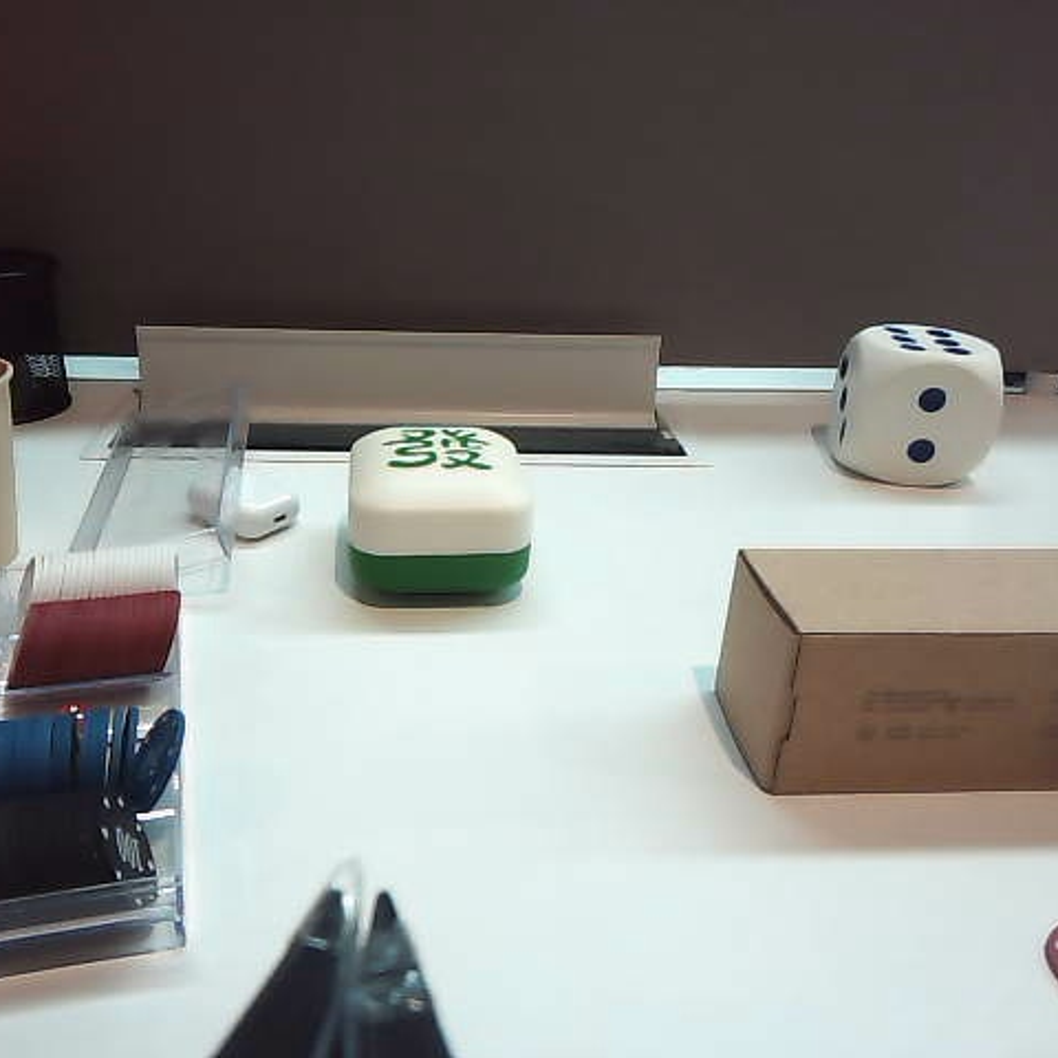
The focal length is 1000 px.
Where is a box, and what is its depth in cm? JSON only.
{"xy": [880, 671], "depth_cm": 34.1}
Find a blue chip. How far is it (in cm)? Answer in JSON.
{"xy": [159, 750], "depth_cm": 32.0}
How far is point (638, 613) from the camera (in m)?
0.47
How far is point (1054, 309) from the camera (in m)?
0.75
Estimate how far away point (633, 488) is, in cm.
60.2
